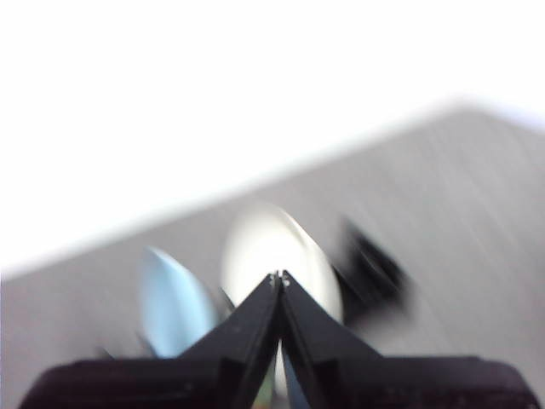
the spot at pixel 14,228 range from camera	69.7 cm.
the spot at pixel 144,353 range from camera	57.3 cm.
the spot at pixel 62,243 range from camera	75.3 cm.
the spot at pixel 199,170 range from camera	82.5 cm.
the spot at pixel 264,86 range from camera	80.3 cm.
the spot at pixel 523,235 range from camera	66.3 cm.
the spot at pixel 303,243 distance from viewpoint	48.0 cm.
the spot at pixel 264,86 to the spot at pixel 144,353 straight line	54.5 cm.
